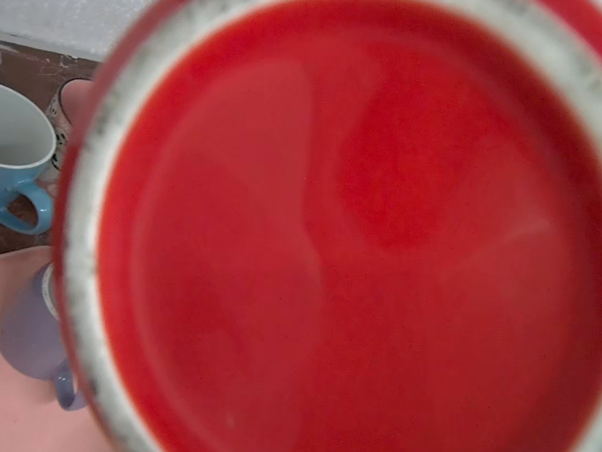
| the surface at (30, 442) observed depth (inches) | 12.4 |
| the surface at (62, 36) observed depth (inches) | 22.9 |
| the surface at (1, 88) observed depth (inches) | 13.6 |
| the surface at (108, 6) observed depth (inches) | 23.1 |
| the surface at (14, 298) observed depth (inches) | 12.8 |
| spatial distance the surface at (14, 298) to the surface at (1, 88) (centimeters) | 17.2 |
